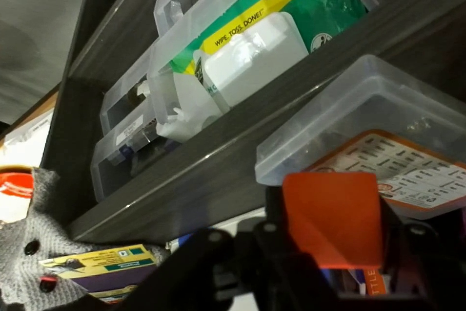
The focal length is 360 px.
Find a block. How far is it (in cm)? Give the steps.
Pixel: (334, 219)
Edges: (332, 172), (333, 268)
Size in pixels = sqrt((333 - 332)^2 + (268 - 172)^2) = 96 px
True size ≈ 3.8 cm
Depth = focal length * true size / size in pixels = 360 * 3.8 / 96 = 14.2 cm
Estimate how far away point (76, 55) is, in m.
0.708
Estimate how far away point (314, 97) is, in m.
0.189
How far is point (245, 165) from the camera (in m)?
0.254
